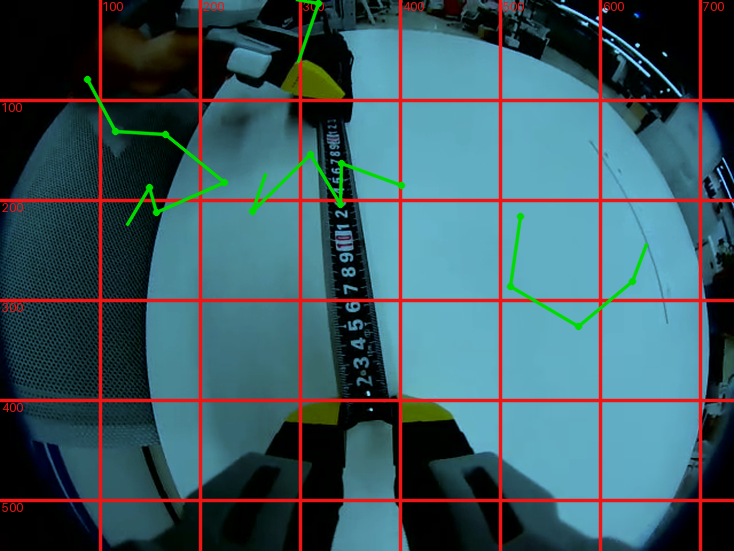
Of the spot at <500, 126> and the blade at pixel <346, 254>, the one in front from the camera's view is the blade at pixel <346, 254>.
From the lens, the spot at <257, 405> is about 12.5 centimeters away.
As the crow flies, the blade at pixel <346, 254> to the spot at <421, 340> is 6.7 centimeters.
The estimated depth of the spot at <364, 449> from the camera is 11.9 centimeters.
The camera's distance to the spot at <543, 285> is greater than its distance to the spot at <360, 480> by 3.5 centimeters.
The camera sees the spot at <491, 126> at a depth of 19.9 centimeters.
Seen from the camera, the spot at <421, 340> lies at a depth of 13.8 centimeters.
